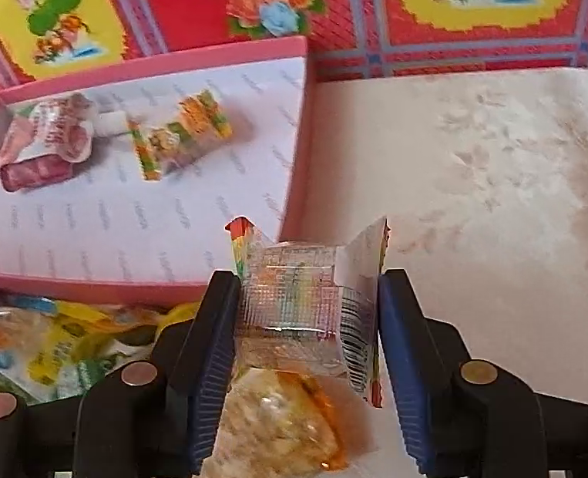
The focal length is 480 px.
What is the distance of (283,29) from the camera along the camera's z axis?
0.899 ft

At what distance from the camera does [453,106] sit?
0.841ft

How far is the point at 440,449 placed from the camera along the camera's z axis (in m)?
0.069

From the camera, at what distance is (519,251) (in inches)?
7.63

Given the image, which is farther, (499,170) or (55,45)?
(55,45)

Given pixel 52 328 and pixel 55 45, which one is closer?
pixel 52 328

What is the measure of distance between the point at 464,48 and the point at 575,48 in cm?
7.9

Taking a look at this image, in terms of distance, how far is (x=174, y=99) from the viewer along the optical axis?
0.316m

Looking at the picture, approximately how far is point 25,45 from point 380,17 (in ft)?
0.859

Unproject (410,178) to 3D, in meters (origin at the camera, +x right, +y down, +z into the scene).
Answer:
(0.059, -0.030, 0.235)

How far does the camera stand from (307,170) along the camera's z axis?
0.249 metres

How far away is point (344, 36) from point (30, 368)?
0.258 m

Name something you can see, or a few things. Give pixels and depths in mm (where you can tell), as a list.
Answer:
- pink tray (79, 267): 247 mm
- orange-edged clear bag (257, 446)

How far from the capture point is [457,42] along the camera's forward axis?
266 mm

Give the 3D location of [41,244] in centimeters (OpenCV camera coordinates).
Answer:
(-15.5, 0.8, 26.3)

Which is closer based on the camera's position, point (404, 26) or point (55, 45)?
point (404, 26)

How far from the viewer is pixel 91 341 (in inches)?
8.06
